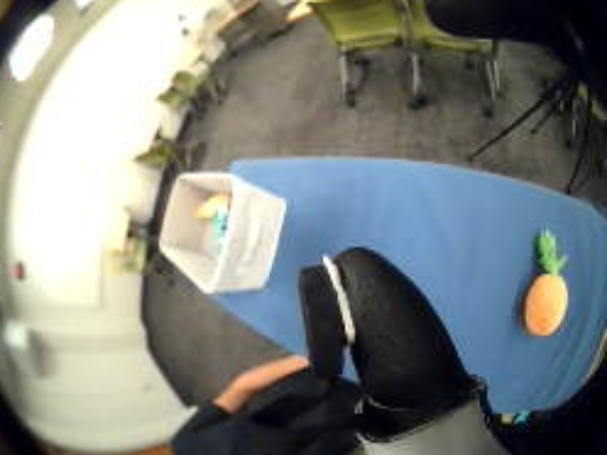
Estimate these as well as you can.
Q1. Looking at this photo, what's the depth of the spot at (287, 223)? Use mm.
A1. I'd say 455 mm.

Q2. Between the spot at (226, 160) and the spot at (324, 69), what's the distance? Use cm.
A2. It comes to 130.0 cm.

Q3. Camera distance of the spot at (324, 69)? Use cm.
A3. Its depth is about 136.7 cm.

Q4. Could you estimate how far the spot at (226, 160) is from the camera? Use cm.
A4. Estimated at 173.3 cm.

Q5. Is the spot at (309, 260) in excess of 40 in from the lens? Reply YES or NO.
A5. NO

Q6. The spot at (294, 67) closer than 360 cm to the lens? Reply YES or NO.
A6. YES

